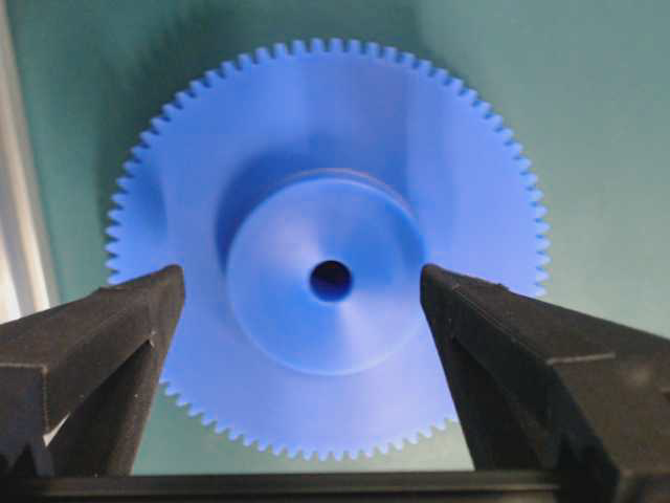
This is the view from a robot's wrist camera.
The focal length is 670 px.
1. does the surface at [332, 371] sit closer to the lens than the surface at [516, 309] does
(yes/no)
no
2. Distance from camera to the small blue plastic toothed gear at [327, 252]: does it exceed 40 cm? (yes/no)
no
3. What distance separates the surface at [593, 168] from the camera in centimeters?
19.7
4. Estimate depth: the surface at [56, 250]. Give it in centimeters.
20.0
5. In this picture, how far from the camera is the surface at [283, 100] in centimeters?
17.6
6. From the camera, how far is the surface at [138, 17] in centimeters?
18.0
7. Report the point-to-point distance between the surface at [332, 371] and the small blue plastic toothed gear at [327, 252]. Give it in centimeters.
3.7
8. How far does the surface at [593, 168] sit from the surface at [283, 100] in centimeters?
9.4
